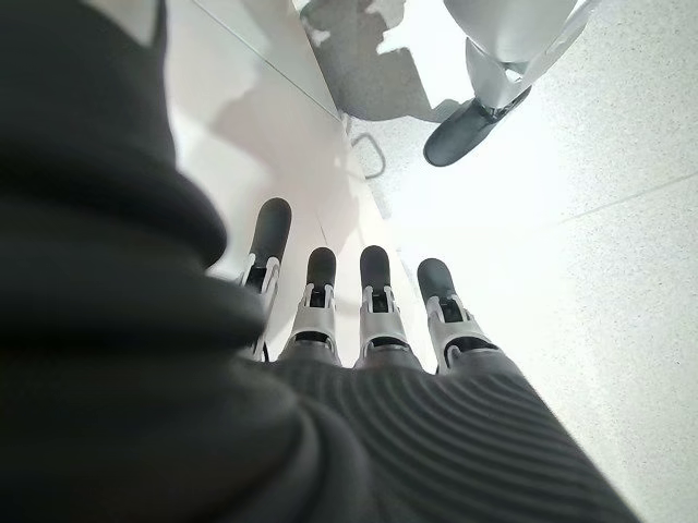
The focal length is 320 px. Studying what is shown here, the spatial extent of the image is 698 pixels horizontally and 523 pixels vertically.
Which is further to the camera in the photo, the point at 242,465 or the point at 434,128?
the point at 434,128

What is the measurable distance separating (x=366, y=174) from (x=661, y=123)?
459 mm

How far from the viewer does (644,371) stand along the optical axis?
580mm

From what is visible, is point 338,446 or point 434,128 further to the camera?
point 434,128

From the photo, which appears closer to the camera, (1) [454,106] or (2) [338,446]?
(2) [338,446]

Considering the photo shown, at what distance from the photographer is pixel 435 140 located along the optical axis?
0.559 meters

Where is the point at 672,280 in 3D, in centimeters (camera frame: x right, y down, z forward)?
(58.7, 2.7, 53.7)

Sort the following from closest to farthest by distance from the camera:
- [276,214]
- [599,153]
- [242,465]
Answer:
[242,465] < [276,214] < [599,153]

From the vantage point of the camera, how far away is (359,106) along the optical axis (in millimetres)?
591

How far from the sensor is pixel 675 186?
19.92 inches

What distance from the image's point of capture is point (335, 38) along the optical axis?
572 millimetres

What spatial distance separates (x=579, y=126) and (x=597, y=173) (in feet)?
0.266

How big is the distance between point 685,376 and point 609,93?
0.512 meters

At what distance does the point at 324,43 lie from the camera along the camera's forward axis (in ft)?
1.894

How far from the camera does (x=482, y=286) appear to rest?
61.5 cm

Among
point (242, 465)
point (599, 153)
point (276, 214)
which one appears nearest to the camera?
point (242, 465)

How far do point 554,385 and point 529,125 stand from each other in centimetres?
47.8

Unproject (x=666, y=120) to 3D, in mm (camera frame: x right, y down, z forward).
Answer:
(533, -222, 489)

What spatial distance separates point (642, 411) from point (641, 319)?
0.604 ft

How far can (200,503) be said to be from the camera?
0.043 m

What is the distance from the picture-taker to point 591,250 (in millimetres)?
557

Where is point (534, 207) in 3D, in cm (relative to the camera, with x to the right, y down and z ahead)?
(36.8, -9.8, 56.4)

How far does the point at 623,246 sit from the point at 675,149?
16.4 centimetres
